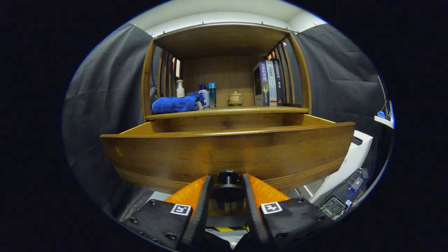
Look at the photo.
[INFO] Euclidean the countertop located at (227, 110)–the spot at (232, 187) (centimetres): 24
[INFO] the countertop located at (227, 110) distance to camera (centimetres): 31
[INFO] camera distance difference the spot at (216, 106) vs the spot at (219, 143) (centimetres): 53
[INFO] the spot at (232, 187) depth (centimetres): 11
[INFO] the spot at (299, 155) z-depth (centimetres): 13
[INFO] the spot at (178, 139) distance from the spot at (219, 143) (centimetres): 5
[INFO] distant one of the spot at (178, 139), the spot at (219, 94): spot at (219, 94)
